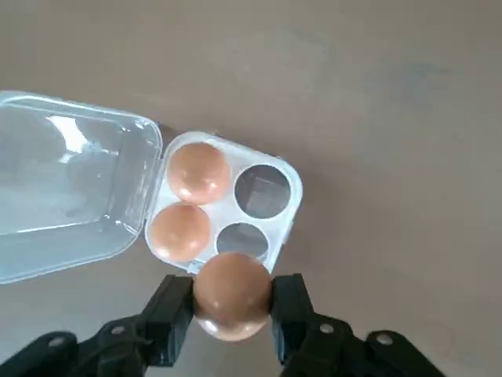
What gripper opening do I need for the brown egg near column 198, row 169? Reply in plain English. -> The brown egg near column 198, row 169 is roughly 4.2 cm across.
